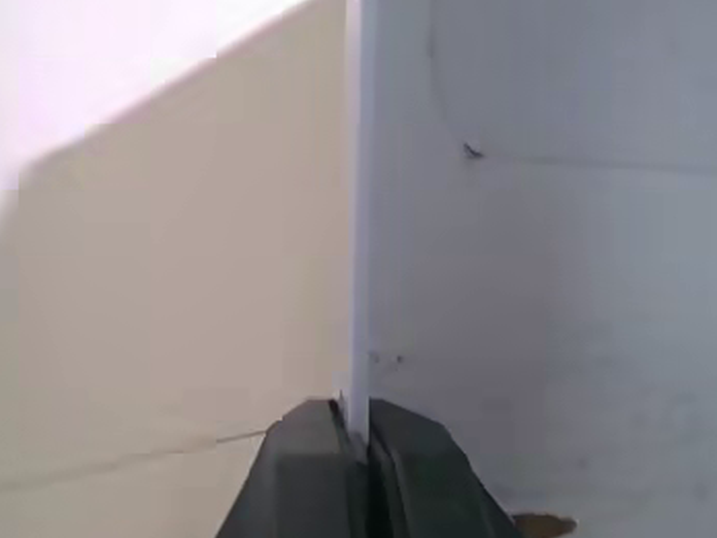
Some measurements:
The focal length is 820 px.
Work out how far the surface at (493, 320) is from the camera's viewpoint. In m, please.

0.110 meters

From the camera, how far is the surface at (493, 341), in m?

0.109 meters

Please give distance of the surface at (645, 516) from the surface at (493, 341). In m, please.

0.030 meters

